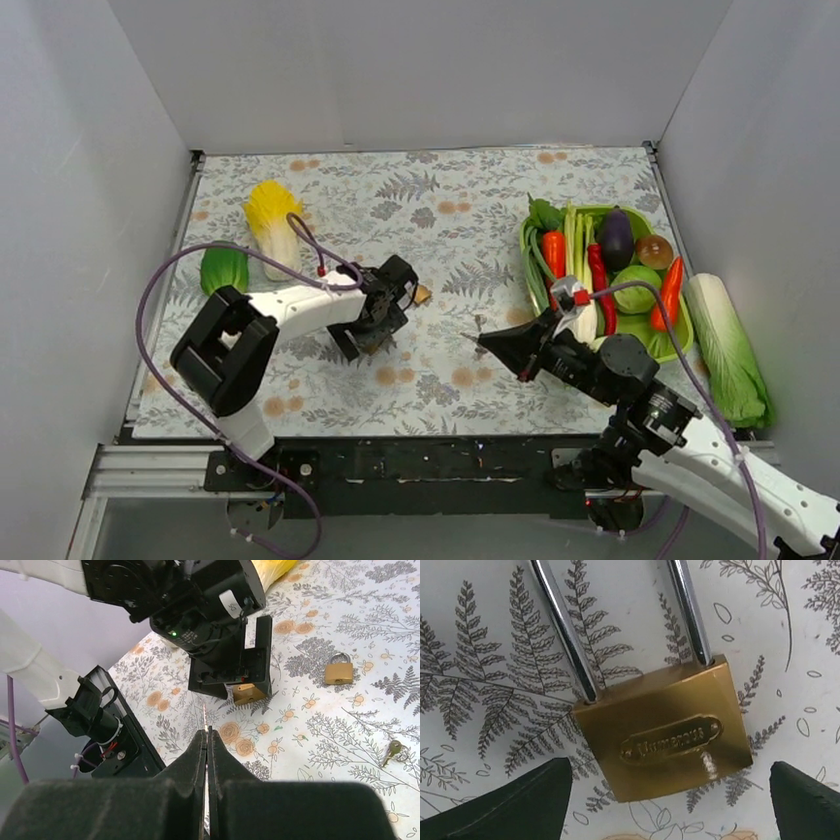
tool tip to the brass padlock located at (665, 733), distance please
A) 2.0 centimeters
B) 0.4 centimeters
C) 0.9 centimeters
A) 2.0 centimeters
